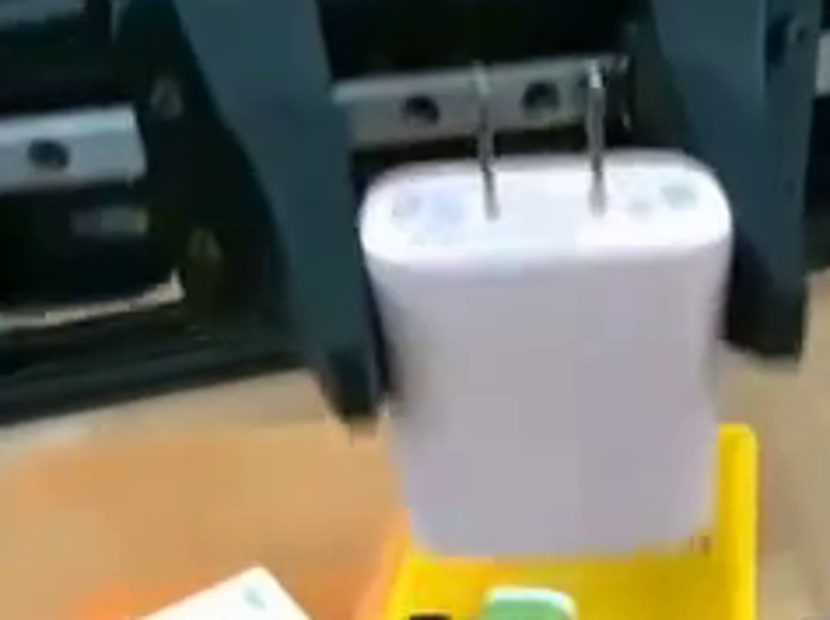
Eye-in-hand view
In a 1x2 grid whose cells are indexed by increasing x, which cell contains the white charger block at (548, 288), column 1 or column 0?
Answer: column 1
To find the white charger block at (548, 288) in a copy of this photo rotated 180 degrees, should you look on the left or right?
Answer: left
